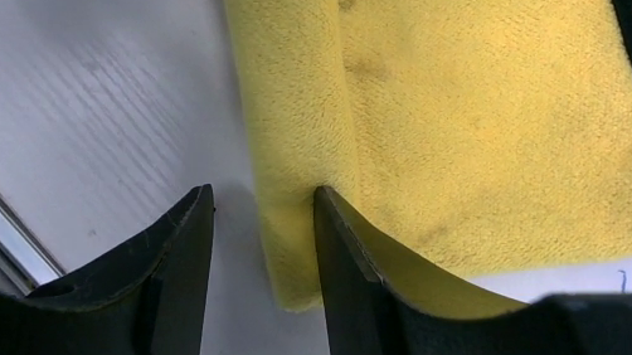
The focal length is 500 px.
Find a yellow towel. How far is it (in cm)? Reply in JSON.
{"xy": [436, 69], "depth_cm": 14.9}
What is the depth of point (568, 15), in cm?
14.5
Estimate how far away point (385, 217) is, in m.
0.151
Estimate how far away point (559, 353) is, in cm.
3.2
